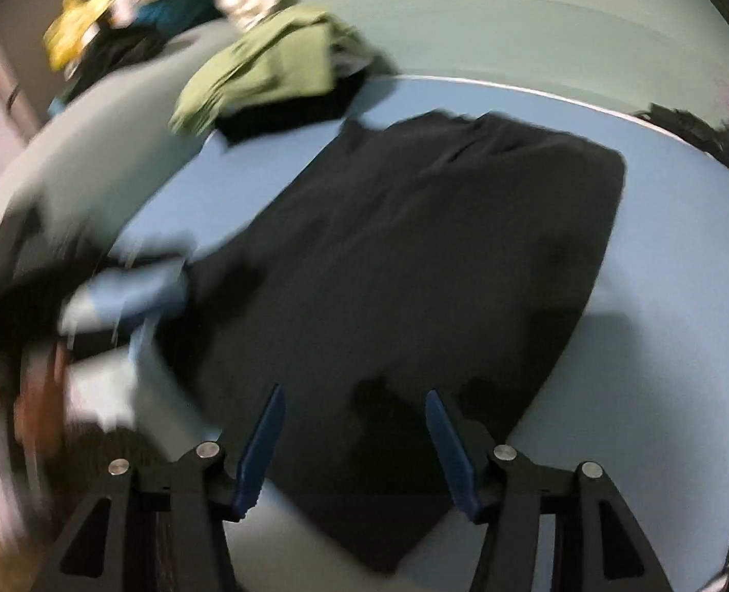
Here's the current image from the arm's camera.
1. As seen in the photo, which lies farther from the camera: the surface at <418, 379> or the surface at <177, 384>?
The surface at <177, 384>.
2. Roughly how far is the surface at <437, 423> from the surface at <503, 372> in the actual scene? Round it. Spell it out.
Nine centimetres.
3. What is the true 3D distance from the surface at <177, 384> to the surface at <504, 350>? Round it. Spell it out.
Twenty-five centimetres.
